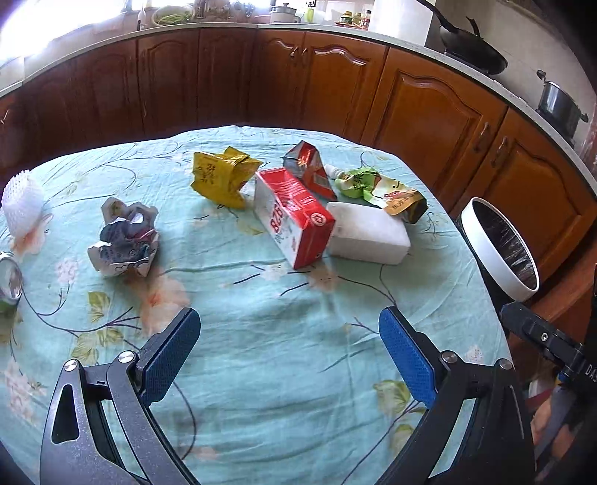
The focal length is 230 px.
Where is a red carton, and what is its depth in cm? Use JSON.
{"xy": [294, 216], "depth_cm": 17.3}
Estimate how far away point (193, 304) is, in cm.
15.9
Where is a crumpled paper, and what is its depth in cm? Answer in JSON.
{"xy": [124, 238], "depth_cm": 14.8}
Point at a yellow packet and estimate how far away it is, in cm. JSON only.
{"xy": [222, 179], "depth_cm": 21.1}
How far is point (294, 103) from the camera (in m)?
1.04
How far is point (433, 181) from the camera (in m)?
0.68
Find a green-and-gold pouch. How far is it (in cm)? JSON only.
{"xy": [381, 190], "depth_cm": 26.1}
